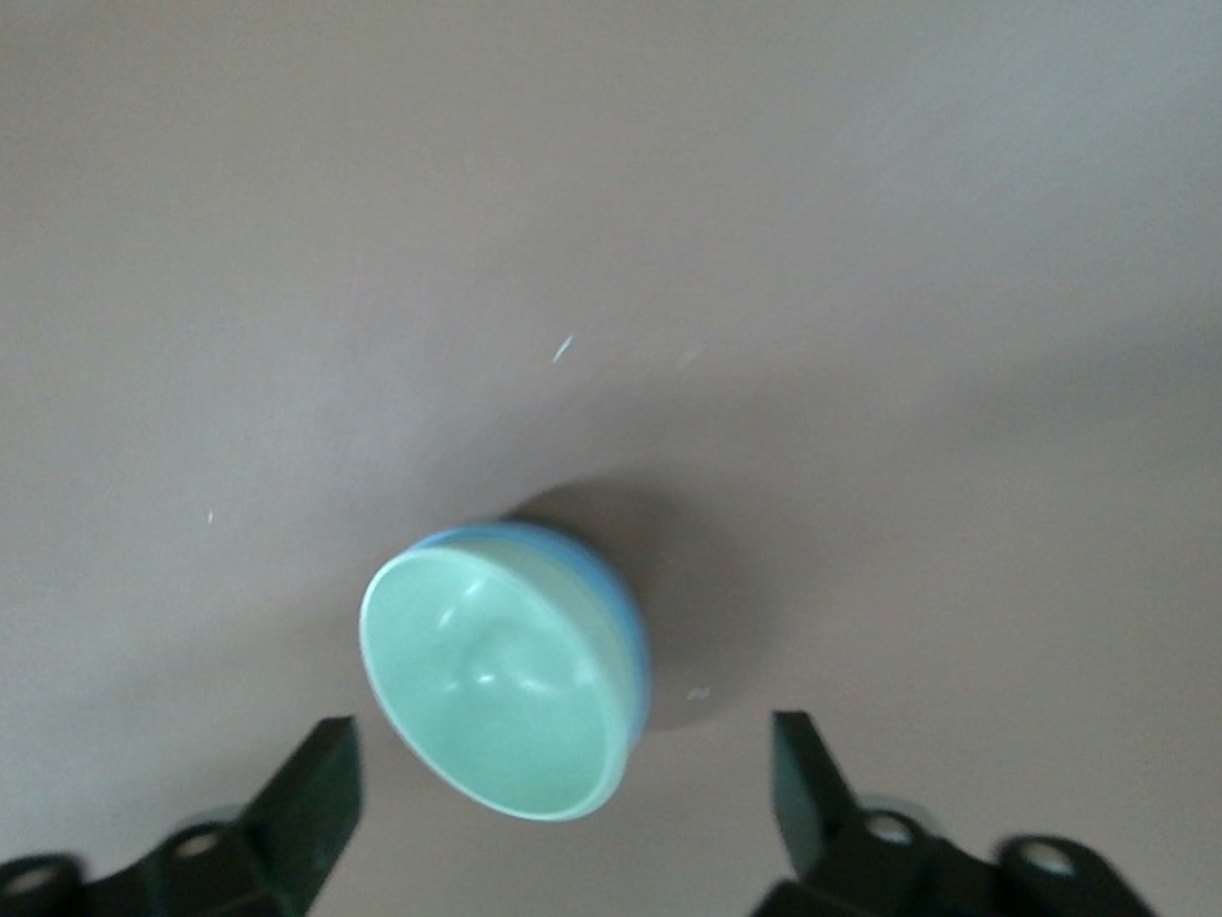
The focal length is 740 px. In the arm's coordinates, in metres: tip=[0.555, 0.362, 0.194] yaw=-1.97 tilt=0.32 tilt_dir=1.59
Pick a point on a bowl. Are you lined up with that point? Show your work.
Bowl: at (503, 639)
Where the gripper would land: (707, 494)
Offset right in the image: about -0.086 m
Offset up in the image: about -0.062 m
Image right, in the arm's axes = (cos(yaw), sin(yaw)) = (cos(-1.97), sin(-1.97)) = (-0.389, -0.921)
Image up, in the arm's axes = (-sin(yaw), cos(yaw)) = (0.921, -0.389)
Move = offset right * image right + offset up * image up = -0.086 * (-0.389, -0.921) + (-0.062) * (0.921, -0.389) = (-0.024, 0.103) m
Goal = tip + move = (0.555, 0.362) + (-0.024, 0.103) = (0.531, 0.465) m
Distance to move = sqrt((-0.024)^2 + 0.103^2) = 0.106 m
Lined up (within 0.02 m)? 0.106 >= 0.02, so no
